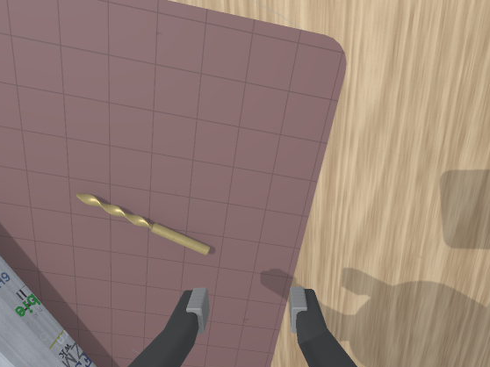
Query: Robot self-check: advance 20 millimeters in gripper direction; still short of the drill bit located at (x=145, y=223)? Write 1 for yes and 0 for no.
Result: 1
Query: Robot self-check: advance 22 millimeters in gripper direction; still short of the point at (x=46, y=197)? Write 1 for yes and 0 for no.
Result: 1
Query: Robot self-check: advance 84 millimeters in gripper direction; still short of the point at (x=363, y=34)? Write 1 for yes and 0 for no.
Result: 0
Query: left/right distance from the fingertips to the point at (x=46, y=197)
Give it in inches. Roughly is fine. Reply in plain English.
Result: The off-center distance of the point at (x=46, y=197) from the gripper centerline is 5 inches to the left.
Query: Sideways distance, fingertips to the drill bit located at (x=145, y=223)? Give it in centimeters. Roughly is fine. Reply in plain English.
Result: The left/right gap between the gripper fingers and the drill bit located at (x=145, y=223) measures 6 centimeters to the left.
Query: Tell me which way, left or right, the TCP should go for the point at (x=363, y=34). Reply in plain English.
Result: With the gripper as reference, the point at (x=363, y=34) sits to the right.
